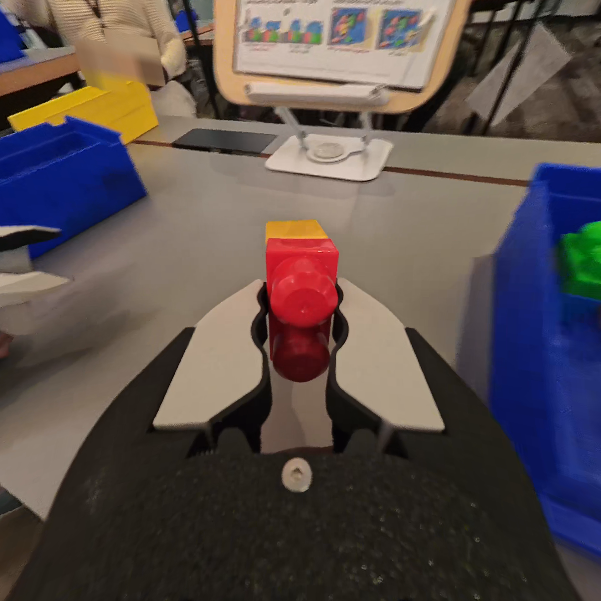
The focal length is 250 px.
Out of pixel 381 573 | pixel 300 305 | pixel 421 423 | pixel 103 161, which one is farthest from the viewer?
pixel 103 161

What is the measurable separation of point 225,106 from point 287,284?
3258 millimetres

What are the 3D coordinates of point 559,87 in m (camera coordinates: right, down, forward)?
(2.531, -2.076, 2.461)

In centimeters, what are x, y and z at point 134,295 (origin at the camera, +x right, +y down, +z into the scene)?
(-21.6, -0.6, 32.8)

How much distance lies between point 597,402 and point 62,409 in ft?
1.570

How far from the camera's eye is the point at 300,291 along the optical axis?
94mm

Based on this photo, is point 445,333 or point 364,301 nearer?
point 364,301

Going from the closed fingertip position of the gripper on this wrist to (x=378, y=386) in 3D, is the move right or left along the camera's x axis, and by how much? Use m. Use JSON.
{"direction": "right", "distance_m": 0.022}

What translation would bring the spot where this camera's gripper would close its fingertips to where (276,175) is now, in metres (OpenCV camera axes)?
(-0.046, -0.230, 0.341)

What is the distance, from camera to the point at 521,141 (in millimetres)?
475

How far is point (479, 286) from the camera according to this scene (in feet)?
0.954

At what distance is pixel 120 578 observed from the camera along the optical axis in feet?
0.123

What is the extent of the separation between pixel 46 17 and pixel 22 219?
1.060 meters

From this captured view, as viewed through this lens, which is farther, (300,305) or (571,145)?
(571,145)

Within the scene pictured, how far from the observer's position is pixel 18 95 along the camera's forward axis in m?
0.589

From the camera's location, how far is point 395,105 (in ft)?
1.101

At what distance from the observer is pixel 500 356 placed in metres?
0.212

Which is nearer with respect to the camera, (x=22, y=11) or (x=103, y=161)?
(x=103, y=161)

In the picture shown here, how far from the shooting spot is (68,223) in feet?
1.321

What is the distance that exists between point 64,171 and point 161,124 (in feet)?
1.539

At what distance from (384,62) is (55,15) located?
4.052 ft

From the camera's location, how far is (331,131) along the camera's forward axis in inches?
22.93

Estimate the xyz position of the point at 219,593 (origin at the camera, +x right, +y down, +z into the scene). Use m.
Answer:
(-0.012, 0.042, 0.036)

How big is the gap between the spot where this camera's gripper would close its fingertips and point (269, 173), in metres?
0.427

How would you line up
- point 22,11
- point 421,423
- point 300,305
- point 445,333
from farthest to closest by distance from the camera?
point 22,11 → point 445,333 → point 300,305 → point 421,423

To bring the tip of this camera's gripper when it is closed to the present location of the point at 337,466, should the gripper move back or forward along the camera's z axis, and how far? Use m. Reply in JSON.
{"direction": "back", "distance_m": 0.093}

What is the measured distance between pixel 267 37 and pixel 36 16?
1099mm
